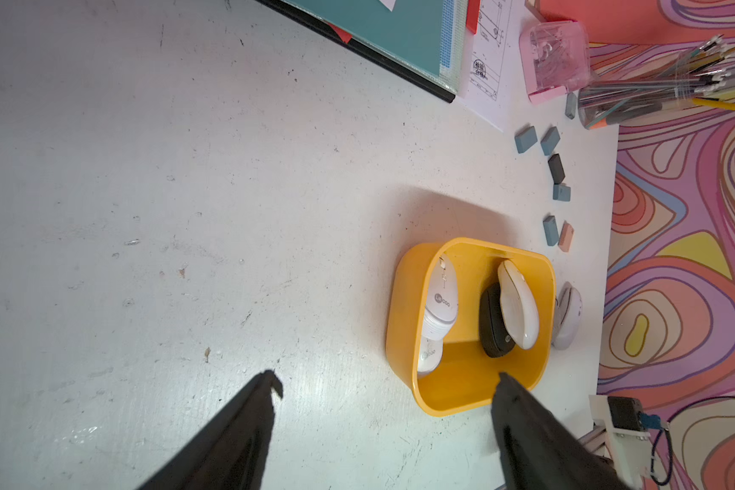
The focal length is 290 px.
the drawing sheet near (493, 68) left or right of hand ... right
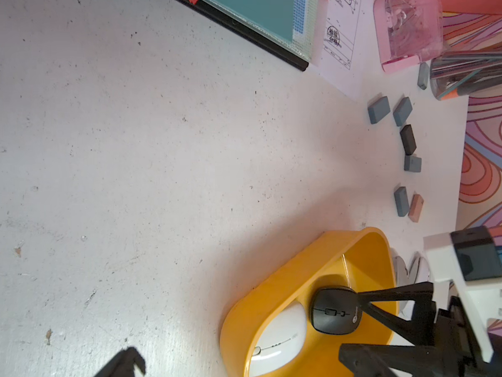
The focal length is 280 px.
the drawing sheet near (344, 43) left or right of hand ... right
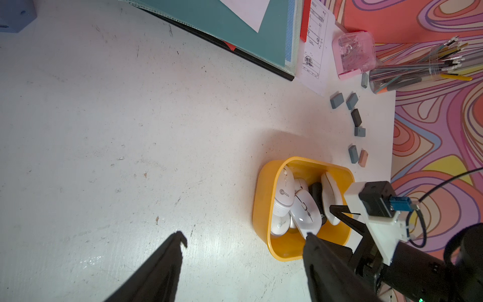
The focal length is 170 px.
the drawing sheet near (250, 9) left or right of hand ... right
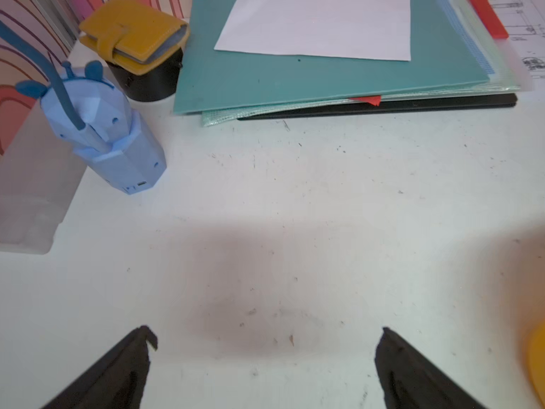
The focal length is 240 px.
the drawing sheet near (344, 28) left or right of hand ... right
